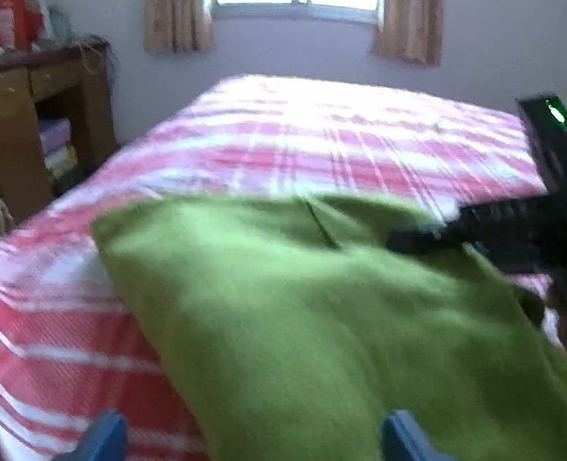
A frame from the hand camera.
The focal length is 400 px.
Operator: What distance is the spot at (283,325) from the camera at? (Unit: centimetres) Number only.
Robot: 15.1
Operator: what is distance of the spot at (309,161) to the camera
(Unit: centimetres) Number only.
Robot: 48.1
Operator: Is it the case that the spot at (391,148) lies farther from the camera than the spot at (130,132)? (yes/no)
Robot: no
